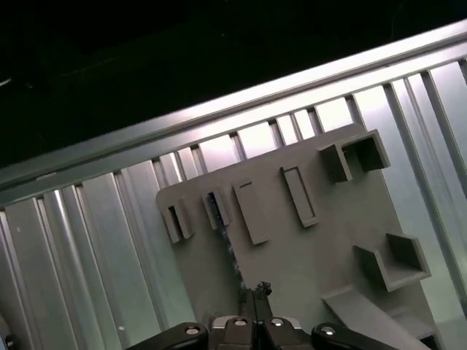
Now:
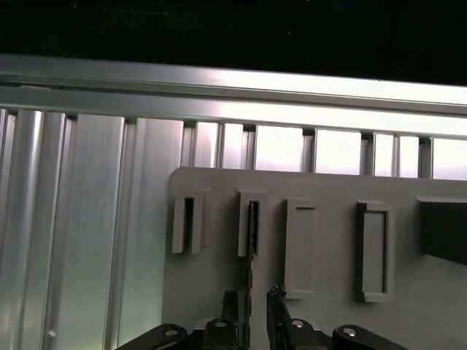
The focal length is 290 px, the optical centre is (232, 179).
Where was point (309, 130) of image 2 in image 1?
[233, 132]
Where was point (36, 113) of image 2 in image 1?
[55, 191]
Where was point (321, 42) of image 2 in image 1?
[251, 31]
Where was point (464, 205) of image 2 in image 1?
[333, 146]
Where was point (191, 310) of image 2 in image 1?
[202, 276]
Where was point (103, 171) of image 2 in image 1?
[112, 212]
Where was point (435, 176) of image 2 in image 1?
[325, 130]
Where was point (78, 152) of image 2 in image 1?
[91, 205]
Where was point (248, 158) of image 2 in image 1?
[202, 166]
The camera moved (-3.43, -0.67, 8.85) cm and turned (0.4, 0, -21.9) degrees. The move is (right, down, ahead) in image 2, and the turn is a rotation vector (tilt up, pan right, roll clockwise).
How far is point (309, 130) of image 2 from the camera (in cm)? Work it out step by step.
Same point in image 1: (233, 132)
Lens distortion: small
With the camera's turn undone = (233, 132) rotated by (-0.4, 0, 21.9) degrees = (250, 138)
Disparity in x = 250 − 309 = -59 px
Pixels from centre = 250 − 232 = 18 px
Depth = (focal length × move right − pixels from centre × move ahead) ÷ disparity = (290 × (-3.43) − 18 × 8.85) ÷ (-59) = (-994.7 − 159.3) ÷ (-59) = -1154 ÷ (-59) = 19.6 cm
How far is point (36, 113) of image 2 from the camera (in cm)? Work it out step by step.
Same point in image 1: (55, 191)
Lens distortion: small
With the camera's turn undone = (55, 191) rotated by (-0.4, 0, 21.9) degrees = (63, 126)
Disparity in x = 63 − 36 = 27 px
Pixels from centre = 63 − 232 = -169 px
Depth = (focal length × move right − pixels from centre × move ahead) ÷ disparity = (290 × (-3.43) − (-169) × 8.85) ÷ 27 = (-994.7 − (-1495.65)) ÷ 27 = 500.95 ÷ 27 = 18.6 cm
